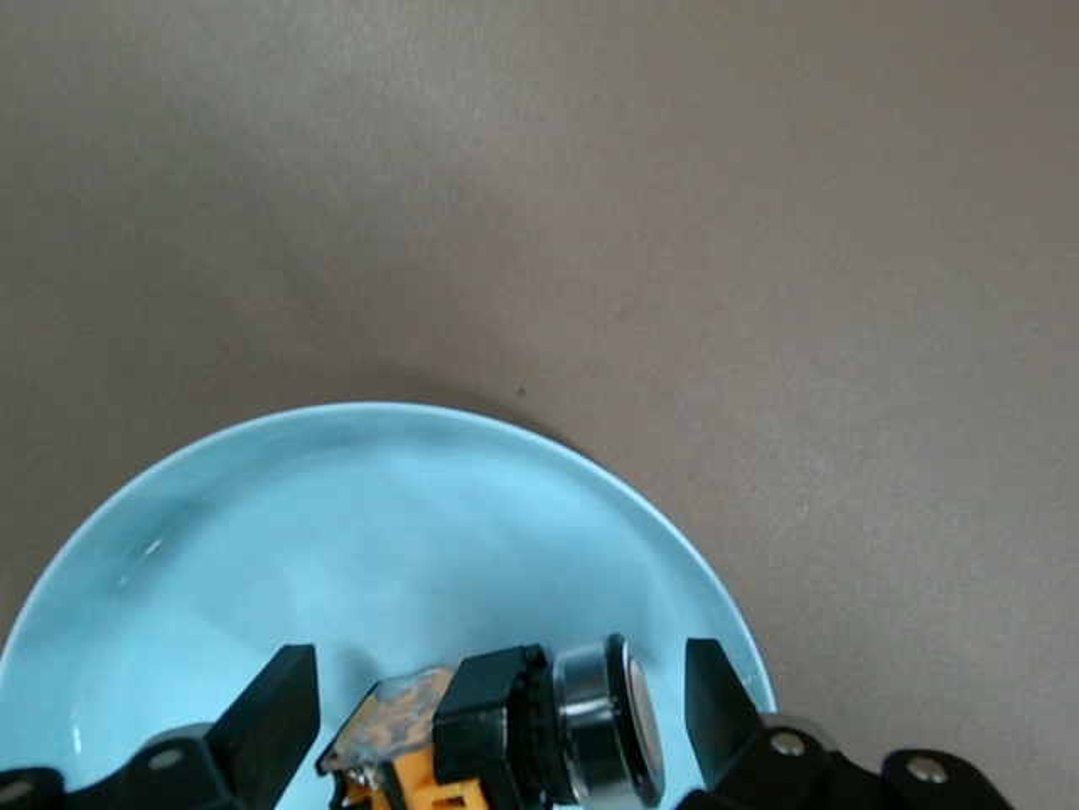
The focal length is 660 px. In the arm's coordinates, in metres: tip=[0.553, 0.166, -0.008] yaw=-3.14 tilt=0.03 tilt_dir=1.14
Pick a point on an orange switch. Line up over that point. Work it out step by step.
Orange switch: at (491, 731)
Going straight down, the gripper lands at: (504, 659)
Offset right in the image ≈ -0.001 m
Offset up in the image ≈ 0.001 m
Image right, in the arm's axes = (cos(yaw), sin(yaw)) = (cos(-3.14), sin(-3.14)) = (-1.000, -0.002)
Image up, in the arm's axes = (-sin(yaw), cos(yaw)) = (0.002, -1.000)
Move = offset right × image right + offset up × image up = -0.001 × (-1.000, -0.002) + 0.001 × (0.002, -1.000) = (0.001, -0.001) m
Target = tip + move = (0.553, 0.166) + (0.001, -0.001) = (0.554, 0.165) m
Distance to move = √(0.001² + (-0.001)²) = 0.001 m
Already lined up (within 0.02 m)? 0.001 < 0.02, so yes
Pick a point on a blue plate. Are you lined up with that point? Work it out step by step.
Blue plate: at (373, 525)
Going straight down, the gripper lands at: (504, 659)
Offset right in the image ≈ -0.033 m
Offset up in the image ≈ 0.034 m
Image right, in the arm's axes = (cos(yaw), sin(yaw)) = (cos(-3.14), sin(-3.14)) = (-1.000, -0.002)
Image up, in the arm's axes = (-sin(yaw), cos(yaw)) = (0.002, -1.000)
Move = offset right × image right + offset up × image up = -0.033 × (-1.000, -0.002) + 0.034 × (0.002, -1.000) = (0.033, -0.034) m
Target = tip + move = (0.553, 0.166) + (0.033, -0.034) = (0.586, 0.132) m
Distance to move = √(0.033² + (-0.034)²) = 0.047 m
Lined up (within 0.02 m)? 0.047 ≥ 0.02, so no
